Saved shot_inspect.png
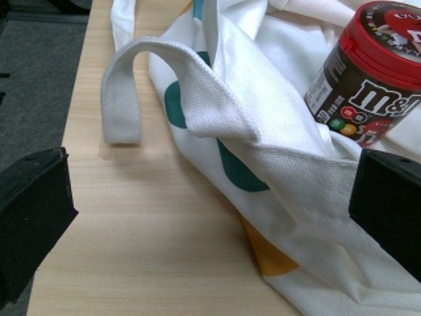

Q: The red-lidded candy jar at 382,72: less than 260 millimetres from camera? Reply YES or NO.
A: YES
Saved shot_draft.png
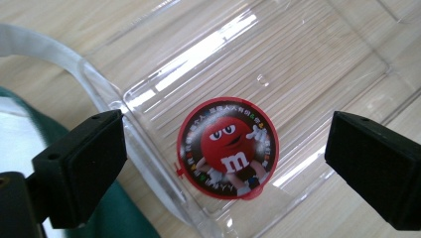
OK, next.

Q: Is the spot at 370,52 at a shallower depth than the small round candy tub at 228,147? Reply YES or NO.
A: NO
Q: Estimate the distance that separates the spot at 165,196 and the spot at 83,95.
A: 128 millimetres
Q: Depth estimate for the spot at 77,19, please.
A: 229 millimetres
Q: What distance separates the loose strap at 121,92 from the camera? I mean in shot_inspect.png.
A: 169 millimetres
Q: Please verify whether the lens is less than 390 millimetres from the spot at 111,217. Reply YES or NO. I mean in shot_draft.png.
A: YES
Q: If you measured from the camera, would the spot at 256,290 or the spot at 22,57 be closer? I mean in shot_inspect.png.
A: the spot at 256,290
